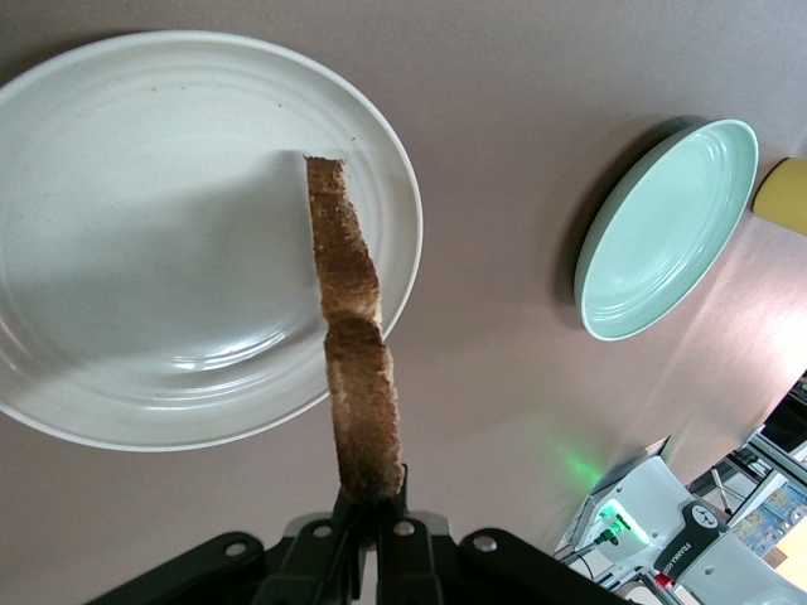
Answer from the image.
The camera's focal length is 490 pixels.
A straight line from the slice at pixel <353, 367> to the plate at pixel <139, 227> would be 125 millimetres long.
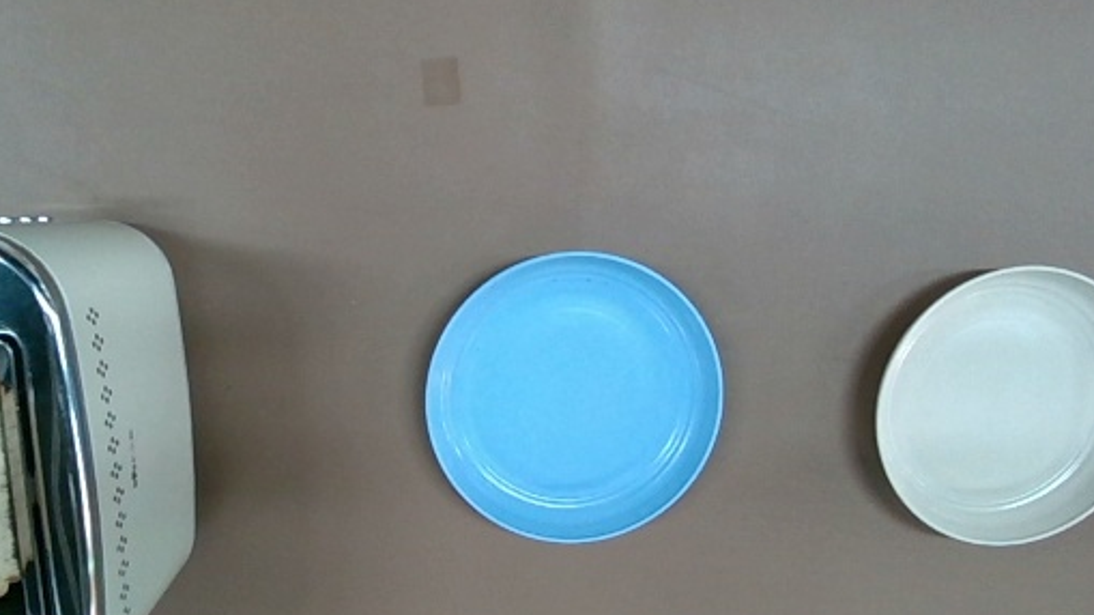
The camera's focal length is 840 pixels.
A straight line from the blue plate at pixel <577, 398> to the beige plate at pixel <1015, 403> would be 306 millimetres long.
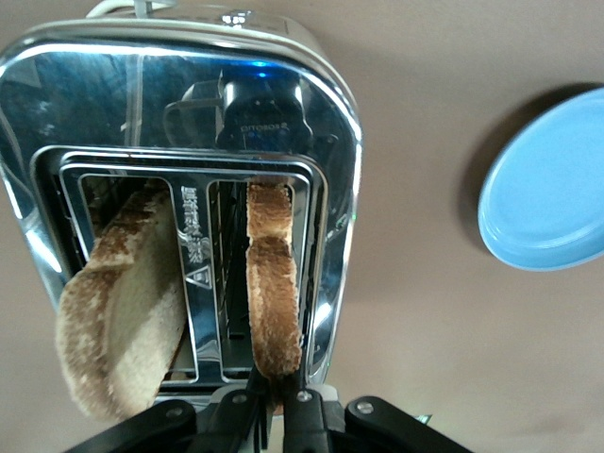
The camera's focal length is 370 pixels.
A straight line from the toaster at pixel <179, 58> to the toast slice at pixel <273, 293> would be 88 millimetres long.
